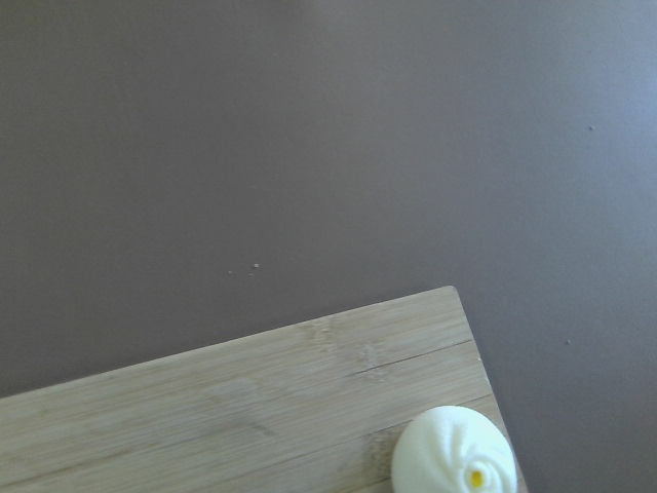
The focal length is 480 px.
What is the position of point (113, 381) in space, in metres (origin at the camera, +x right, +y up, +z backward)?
(-0.105, -0.064, -0.232)

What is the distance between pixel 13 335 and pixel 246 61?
0.722ft

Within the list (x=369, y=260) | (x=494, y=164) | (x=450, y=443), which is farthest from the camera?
(x=494, y=164)

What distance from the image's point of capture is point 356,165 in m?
0.32

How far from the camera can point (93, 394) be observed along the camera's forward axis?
22.8 centimetres

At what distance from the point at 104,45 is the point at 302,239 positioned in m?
0.18

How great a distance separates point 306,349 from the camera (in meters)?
0.25

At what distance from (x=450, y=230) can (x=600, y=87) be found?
199 mm

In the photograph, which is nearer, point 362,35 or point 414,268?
point 414,268

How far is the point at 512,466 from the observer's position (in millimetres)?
226

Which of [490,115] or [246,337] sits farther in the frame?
[490,115]

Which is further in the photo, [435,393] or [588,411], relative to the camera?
[588,411]

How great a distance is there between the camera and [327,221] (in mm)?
300

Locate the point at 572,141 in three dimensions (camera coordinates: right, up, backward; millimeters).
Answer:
(185, 82, -363)

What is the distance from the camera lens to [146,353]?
25.3cm

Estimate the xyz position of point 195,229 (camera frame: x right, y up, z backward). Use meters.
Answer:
(-0.079, 0.012, -0.282)

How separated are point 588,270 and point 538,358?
77 millimetres

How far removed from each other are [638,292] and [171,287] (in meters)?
0.31

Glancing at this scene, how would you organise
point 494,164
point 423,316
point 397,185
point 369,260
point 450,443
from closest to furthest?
1. point 450,443
2. point 423,316
3. point 369,260
4. point 397,185
5. point 494,164

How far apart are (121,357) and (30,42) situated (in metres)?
0.21

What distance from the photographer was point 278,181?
0.994ft

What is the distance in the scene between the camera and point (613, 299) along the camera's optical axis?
0.32m

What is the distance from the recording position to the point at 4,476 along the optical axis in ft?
0.69
